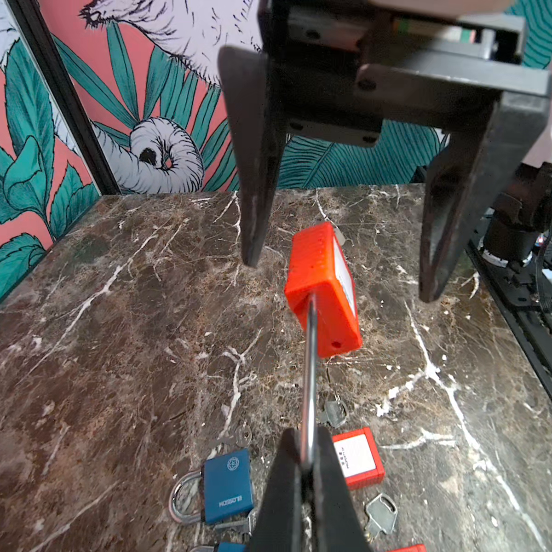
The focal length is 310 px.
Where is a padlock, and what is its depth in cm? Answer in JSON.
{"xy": [225, 476], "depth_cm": 26.8}
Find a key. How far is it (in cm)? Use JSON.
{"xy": [382, 510], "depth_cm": 25.9}
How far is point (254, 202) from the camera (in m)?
0.123
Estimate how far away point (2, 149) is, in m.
0.511
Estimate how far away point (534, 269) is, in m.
0.438
